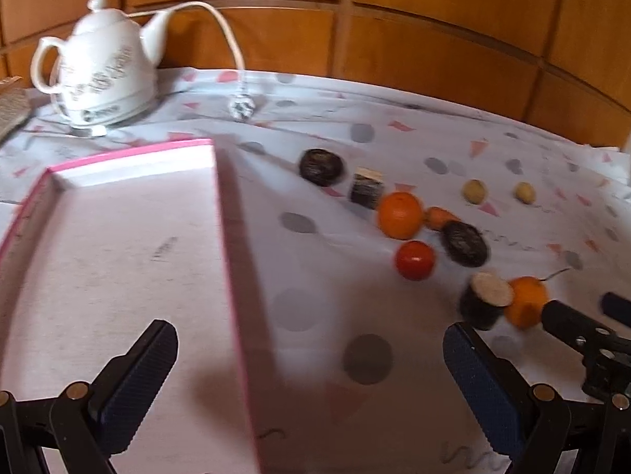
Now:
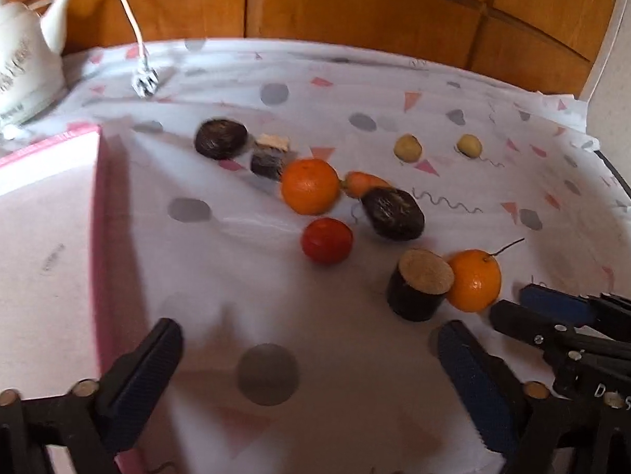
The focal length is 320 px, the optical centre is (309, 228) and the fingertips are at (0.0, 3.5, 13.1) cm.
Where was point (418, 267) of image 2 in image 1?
[486, 285]
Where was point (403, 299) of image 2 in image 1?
[471, 312]
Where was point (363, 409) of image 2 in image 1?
[440, 393]
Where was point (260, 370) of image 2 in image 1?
[361, 355]
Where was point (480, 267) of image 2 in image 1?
[533, 289]
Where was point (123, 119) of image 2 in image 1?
[228, 136]
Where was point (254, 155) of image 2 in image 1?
[354, 184]
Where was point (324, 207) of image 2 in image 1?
[410, 234]
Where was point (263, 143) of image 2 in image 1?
[362, 175]
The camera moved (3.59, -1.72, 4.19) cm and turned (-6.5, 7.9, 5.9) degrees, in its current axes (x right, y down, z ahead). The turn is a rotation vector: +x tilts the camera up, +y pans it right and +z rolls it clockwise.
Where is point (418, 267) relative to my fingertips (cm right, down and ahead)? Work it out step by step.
In image 1: (486, 285)
Lens distortion: too large to triangulate
Depth by eye ≈ 17.2 cm
Right of the camera ≈ 6.1 cm
Down from the camera ≈ 2.2 cm
Offset = (right, down, depth) - fingertips = (6.1, 2.2, 17.2) - (0.0, 3.5, 13.1) = (6.1, -1.3, 4.1) cm
Would the fingertips close on that exact spot? no
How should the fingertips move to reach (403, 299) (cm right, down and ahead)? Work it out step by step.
In image 1: (471, 312)
Lens distortion: too large to triangulate
Depth by eye ≈ 16.8 cm
Right of the camera ≈ 5.2 cm
Down from the camera ≈ 3.9 cm
Offset = (right, down, depth) - fingertips = (5.2, 3.9, 16.8) - (0.0, 3.5, 13.1) = (5.2, 0.4, 3.7) cm
Would the fingertips close on that exact spot? no
